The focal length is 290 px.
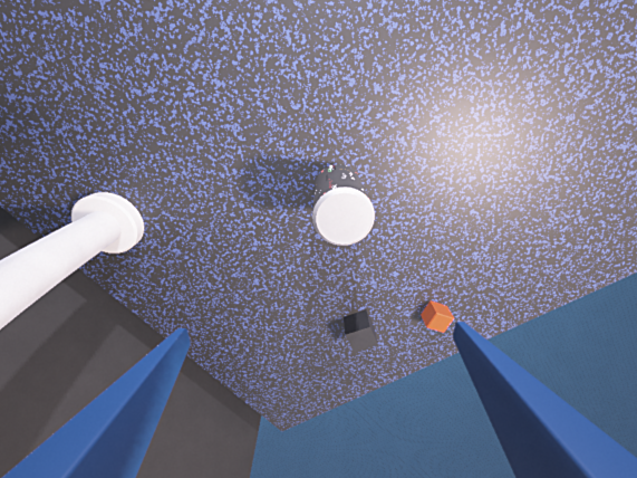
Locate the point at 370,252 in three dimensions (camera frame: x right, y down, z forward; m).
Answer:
(0.084, 0.022, 0.459)

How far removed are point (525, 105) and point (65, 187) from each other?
636mm

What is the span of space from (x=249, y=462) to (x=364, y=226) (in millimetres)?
659

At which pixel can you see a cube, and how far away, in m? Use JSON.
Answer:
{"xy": [359, 331], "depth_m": 0.475}

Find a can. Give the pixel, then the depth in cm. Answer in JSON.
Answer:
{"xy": [341, 206], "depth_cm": 29.6}

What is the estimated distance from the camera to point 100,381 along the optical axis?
0.503m

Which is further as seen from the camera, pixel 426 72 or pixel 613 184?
pixel 613 184

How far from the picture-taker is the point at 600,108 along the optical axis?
36.2cm

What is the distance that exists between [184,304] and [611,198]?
0.694 m

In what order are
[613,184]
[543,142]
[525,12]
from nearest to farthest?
[525,12]
[543,142]
[613,184]

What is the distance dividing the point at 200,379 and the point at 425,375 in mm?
1739

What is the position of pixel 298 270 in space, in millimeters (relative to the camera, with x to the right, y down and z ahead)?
(-33, 52, 476)

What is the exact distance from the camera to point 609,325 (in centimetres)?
174.8

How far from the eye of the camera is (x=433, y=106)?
14.31 inches

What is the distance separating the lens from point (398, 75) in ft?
1.144

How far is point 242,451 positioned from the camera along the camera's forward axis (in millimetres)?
662

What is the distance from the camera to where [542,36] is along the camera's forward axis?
32.8 cm

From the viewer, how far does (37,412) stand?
419 mm
